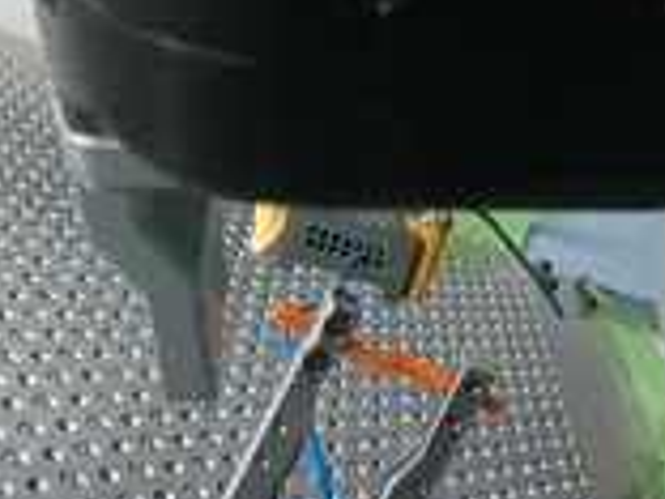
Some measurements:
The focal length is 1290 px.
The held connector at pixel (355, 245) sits forty-three centimetres from the camera.
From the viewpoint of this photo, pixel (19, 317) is fifty-one centimetres away.
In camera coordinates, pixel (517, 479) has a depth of fifty-six centimetres.
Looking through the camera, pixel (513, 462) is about fifty-eight centimetres away.
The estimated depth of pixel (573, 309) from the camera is eighty-two centimetres.
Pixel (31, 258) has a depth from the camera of fifty-six centimetres.
